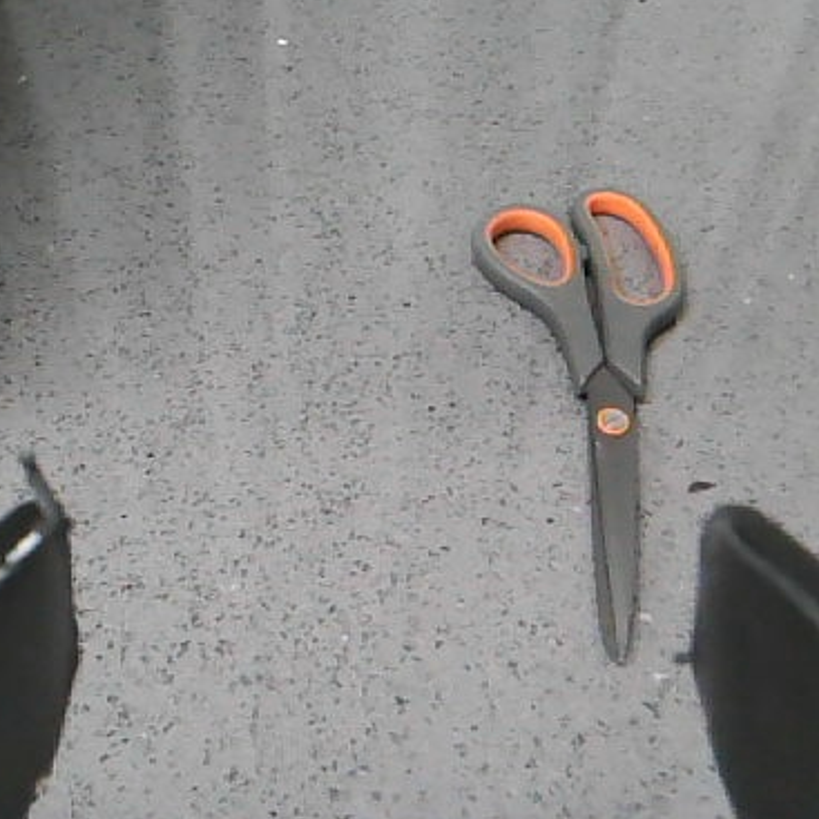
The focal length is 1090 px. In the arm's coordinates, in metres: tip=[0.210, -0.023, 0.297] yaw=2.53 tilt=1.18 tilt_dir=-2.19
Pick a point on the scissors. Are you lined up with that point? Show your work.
Scissors: pixel (603, 324)
Going straight down, the gripper lands: below the image
Offset right in the image ~ 0.074 m
Offset up in the image ~ 0.203 m
Image right, in the arm's axes = (cos(yaw), sin(yaw)) = (cos(2.53), sin(2.53)) = (-0.819, 0.574)
Image up, in the arm's axes = (-sin(yaw), cos(yaw)) = (-0.574, -0.819)
Move = offset right * image right + offset up * image up = 0.074 * (-0.819, 0.574) + 0.203 * (-0.574, -0.819) = (-0.177, -0.124) m
New position = tip + move = (0.210, -0.023) + (-0.177, -0.124) = (0.033, -0.147) m
Distance to move = sqrt((-0.177)**2 + (-0.124)**2) = 0.216 m
Lined up (within 0.02 m)? 0.216 >= 0.02, so no
